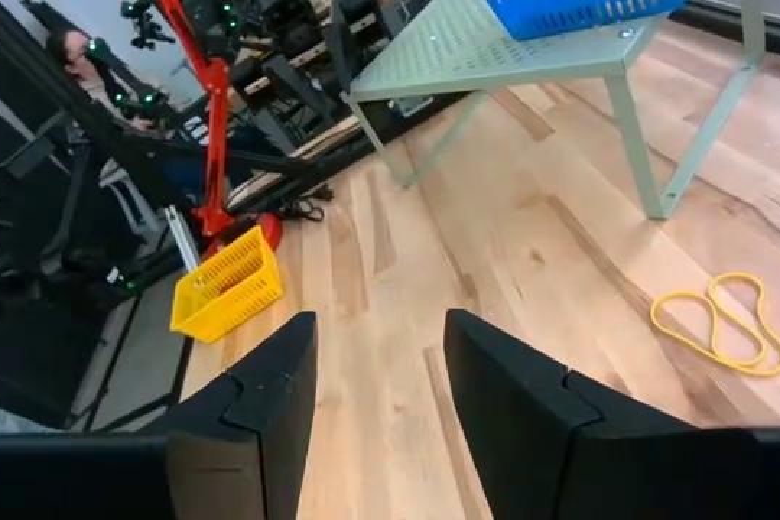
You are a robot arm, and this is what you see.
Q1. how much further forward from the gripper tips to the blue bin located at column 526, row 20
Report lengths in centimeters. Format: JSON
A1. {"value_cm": 32.6}

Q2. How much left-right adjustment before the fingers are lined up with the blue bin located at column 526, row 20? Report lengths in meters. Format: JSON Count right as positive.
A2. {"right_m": 0.135}

